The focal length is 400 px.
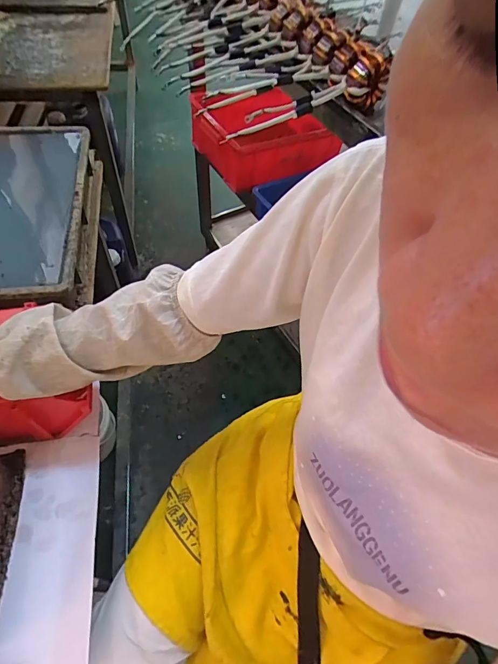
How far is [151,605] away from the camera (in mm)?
452

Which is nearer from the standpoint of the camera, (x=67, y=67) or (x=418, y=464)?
(x=418, y=464)

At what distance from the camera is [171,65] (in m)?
0.81

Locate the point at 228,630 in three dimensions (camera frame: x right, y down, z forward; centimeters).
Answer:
(-2.2, 32.2, 43.0)

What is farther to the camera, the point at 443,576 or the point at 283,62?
the point at 283,62

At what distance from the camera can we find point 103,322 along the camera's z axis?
1.371ft

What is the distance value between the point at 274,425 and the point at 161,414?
0.95 m

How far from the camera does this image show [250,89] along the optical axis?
2.297ft

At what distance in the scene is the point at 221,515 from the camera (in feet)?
1.54

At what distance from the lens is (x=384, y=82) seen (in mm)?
720

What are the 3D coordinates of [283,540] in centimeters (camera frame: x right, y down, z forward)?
(3.7, 22.5, 43.0)

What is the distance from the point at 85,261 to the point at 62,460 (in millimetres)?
374

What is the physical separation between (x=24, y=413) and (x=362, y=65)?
2.494 ft

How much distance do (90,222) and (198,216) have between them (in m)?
0.91

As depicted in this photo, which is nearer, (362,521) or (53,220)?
(362,521)

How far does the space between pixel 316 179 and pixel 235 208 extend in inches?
59.04

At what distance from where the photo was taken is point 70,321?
431mm

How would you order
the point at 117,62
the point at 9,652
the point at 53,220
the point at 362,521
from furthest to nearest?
the point at 117,62 > the point at 53,220 > the point at 9,652 > the point at 362,521

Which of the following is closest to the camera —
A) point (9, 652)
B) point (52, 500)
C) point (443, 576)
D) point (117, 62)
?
point (443, 576)

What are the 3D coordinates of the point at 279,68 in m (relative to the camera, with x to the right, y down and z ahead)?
(0.059, -0.507, 0.768)

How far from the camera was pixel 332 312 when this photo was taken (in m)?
0.29

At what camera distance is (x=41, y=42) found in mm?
1207

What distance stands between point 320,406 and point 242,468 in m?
0.23
